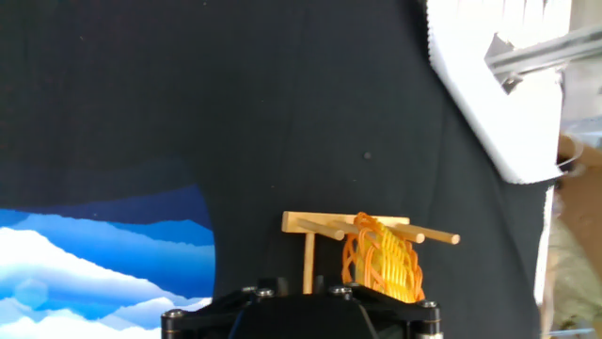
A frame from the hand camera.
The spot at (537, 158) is 1.5 inches above the table.
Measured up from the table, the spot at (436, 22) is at 1.0 inches.
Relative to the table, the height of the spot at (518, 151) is 1.4 inches.
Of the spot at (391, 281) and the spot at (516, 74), the spot at (391, 281) is higher.
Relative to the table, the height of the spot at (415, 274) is 6.5 inches.
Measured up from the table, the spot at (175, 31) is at 0.0 inches.
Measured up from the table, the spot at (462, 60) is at 1.1 inches.
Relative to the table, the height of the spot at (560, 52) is 3.9 inches.
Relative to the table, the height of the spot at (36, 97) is 0.0 inches.
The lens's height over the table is 16.7 inches.
